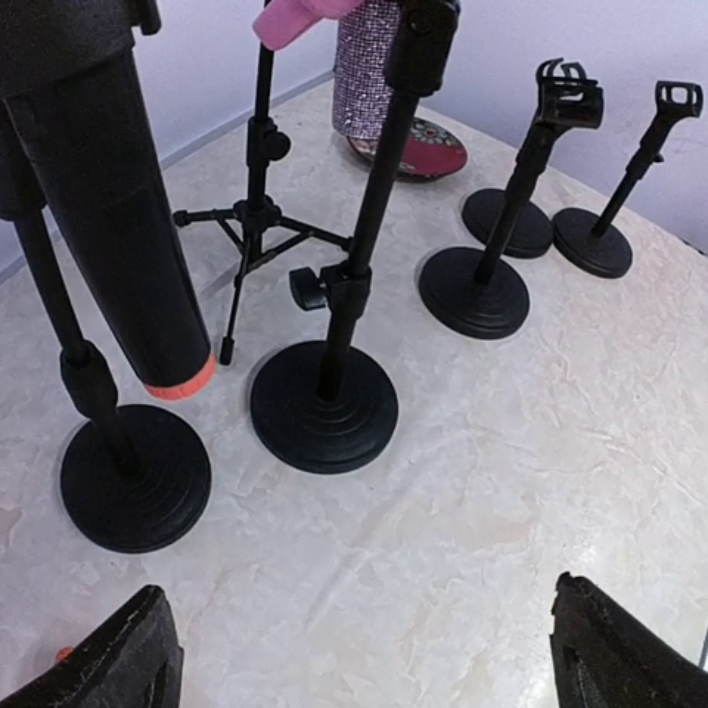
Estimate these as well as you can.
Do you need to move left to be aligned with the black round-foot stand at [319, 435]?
yep
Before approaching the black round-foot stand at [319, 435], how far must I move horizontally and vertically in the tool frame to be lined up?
3 centimetres to the left / 13 centimetres down
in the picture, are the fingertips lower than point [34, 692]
nope
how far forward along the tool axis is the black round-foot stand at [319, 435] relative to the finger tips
~24 centimetres
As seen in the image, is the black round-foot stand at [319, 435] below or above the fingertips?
above
